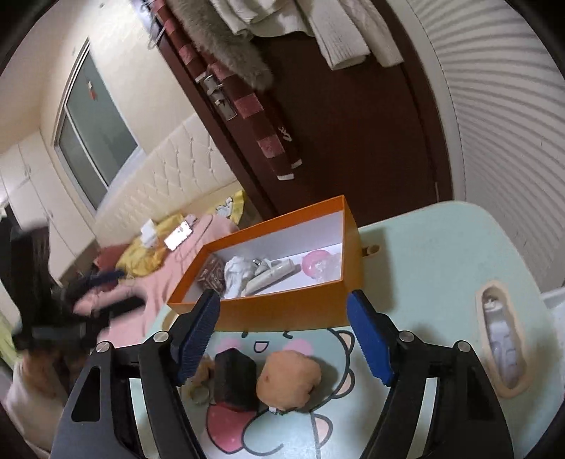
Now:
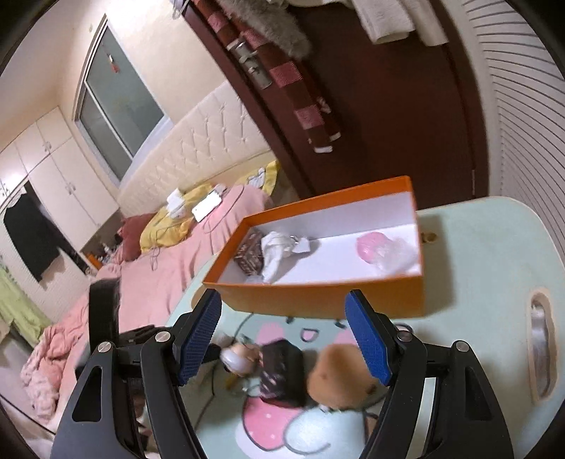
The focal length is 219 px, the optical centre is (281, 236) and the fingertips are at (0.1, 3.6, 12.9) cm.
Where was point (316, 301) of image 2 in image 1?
[268, 316]
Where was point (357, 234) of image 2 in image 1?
[304, 253]
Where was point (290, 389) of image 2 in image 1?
[244, 395]
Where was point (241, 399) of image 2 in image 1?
[204, 407]
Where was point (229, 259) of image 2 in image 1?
[191, 282]
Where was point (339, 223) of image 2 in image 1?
[288, 244]
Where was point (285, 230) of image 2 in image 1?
[243, 254]
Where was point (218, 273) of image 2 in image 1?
[182, 294]
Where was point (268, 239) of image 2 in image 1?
[227, 263]
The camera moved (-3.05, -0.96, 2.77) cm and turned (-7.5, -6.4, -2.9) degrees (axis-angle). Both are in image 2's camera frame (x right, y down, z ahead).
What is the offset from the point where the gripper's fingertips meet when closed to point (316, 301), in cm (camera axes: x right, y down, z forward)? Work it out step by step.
Same point in image 1: (268, 316)
Lens distortion: too large to triangulate
Estimated depth ≈ 18.0 cm
Right of the camera ≈ 3.0 cm
Down from the camera ≈ 5.6 cm
Offset = (right, down, depth) - fingertips = (3.0, 5.6, 18.0) - (0.1, 3.6, 12.9) = (2.9, 2.0, 5.1) cm
Between the fingers? no
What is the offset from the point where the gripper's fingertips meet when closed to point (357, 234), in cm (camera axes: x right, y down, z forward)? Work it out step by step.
Same point in image 1: (304, 253)
Lens distortion: too large to triangulate
Estimated depth ≈ 26.4 cm
Right of the camera ≈ 9.6 cm
Down from the camera ≈ -0.2 cm
Offset = (right, down, depth) - fingertips = (9.6, -0.2, 26.4) - (0.1, 3.6, 12.9) = (9.5, -3.8, 13.5) cm
Between the fingers? no
